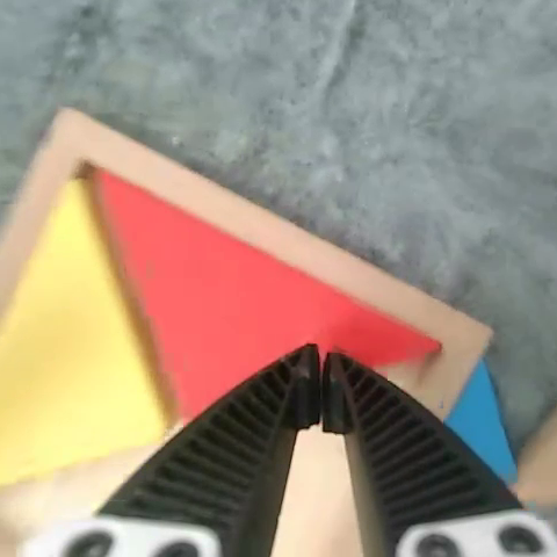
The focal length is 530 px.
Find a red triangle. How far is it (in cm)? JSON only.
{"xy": [236, 291], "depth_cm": 13.3}
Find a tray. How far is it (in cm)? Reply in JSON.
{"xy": [282, 244], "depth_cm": 13.3}
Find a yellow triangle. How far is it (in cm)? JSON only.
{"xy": [49, 349], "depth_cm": 13.3}
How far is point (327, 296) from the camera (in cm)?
13.4
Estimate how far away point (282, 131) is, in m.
0.140
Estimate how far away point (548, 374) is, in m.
0.147
